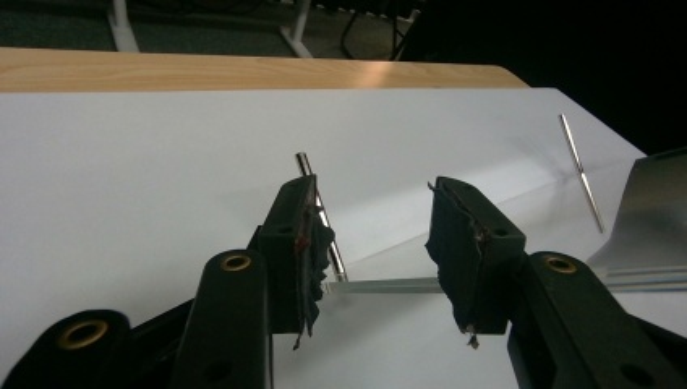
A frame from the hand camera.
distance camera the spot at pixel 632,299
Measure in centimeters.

26.5 cm.

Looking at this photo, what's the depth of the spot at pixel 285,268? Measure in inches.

3.0 in.

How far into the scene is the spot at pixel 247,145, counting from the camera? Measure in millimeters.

236 mm.

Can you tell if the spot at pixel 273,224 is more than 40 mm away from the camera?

Yep.

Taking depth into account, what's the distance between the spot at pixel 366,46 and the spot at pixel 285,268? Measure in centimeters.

228.1 cm.

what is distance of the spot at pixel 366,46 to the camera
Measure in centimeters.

215.3 cm.

